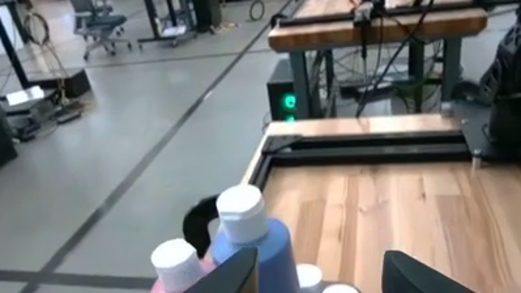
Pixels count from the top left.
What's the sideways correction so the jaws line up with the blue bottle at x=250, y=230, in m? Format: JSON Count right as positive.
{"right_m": -0.030}
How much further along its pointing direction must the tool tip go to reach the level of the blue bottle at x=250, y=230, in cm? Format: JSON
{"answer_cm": 13.0}
